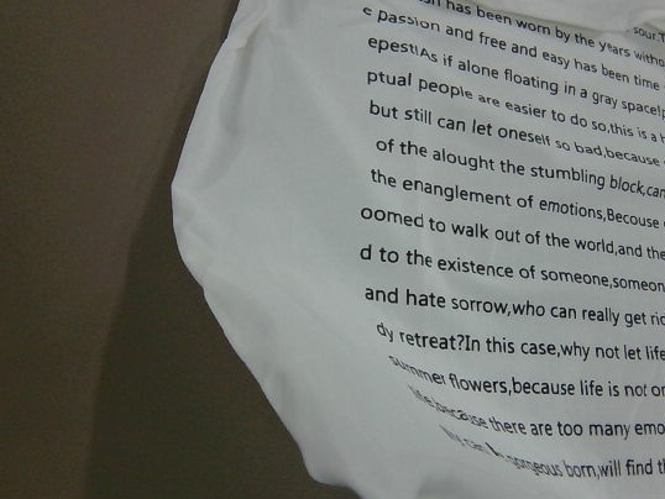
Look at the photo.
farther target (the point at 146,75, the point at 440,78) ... The point at 440,78
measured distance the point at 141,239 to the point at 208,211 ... 34 mm
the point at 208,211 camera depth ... 289 mm
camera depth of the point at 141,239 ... 281 mm
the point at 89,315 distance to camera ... 266 mm
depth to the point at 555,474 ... 306 mm
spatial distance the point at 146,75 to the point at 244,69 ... 51 mm
